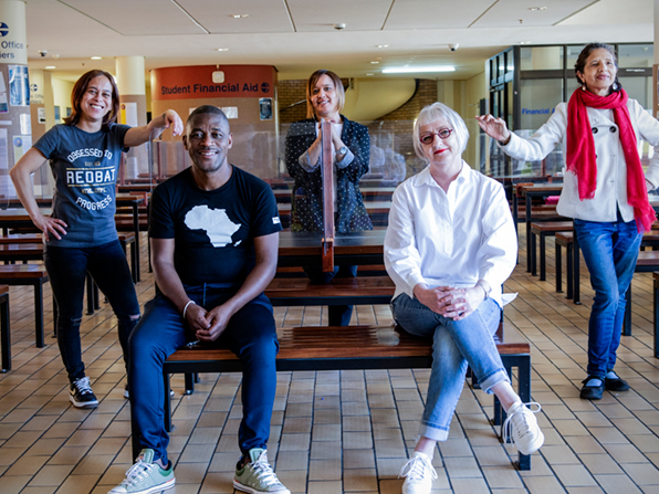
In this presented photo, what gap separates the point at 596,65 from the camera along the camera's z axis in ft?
10.9

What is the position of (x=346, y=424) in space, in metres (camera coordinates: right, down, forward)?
(0.07, 0.76, 3.17)

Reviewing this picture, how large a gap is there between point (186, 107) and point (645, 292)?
13241mm

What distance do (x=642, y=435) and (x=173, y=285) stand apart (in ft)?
6.30

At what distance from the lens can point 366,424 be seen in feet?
10.4

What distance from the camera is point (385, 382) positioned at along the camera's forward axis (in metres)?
3.74

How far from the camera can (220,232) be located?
283 cm

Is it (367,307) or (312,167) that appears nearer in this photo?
(312,167)

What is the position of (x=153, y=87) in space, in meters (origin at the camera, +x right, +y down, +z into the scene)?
(-4.22, -3.81, 17.76)

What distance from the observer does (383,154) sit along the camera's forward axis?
5246 millimetres

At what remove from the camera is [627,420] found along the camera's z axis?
3.11 meters

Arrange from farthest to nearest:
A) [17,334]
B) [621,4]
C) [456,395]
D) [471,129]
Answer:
[621,4]
[471,129]
[17,334]
[456,395]

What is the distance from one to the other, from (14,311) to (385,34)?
8632 mm

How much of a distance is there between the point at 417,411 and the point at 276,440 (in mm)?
678

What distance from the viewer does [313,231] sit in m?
3.75

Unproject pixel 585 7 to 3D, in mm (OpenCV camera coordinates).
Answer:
(3526, -3305, 10174)

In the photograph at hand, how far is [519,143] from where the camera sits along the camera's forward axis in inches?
132

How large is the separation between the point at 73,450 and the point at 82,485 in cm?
35

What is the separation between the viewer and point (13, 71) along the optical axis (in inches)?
340

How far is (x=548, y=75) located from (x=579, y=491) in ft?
42.7

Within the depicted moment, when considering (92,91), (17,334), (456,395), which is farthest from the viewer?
(17,334)

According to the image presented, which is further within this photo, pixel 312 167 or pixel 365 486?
pixel 312 167
